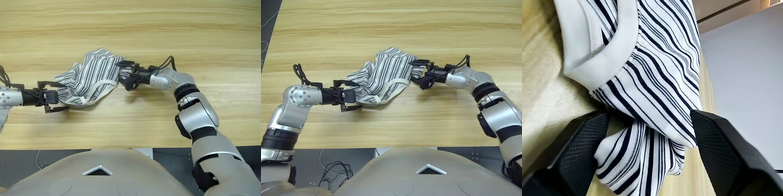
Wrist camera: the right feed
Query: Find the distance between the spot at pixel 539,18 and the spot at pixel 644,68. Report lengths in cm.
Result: 7.3 cm
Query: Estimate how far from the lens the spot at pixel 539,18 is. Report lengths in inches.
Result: 2.9 in
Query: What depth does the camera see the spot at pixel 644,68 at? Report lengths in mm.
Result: 104 mm
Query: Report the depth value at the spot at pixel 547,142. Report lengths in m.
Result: 0.068 m
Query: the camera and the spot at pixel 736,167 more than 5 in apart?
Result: No
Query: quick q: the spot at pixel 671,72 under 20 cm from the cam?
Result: Yes
